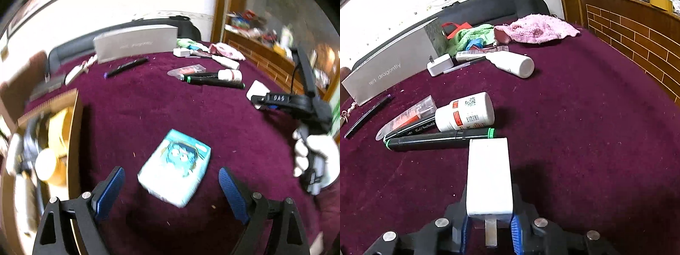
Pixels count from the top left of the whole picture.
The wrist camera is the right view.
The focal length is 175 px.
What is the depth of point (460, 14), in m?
1.020
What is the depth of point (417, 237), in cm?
6.4
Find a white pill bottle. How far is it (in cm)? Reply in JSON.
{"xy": [465, 112], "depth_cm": 15.8}
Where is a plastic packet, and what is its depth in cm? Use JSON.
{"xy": [408, 117], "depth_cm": 21.7}
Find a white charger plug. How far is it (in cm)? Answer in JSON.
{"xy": [488, 178], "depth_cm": 9.2}
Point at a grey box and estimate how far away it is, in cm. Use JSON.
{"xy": [386, 74], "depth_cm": 33.4}
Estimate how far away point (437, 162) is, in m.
0.168
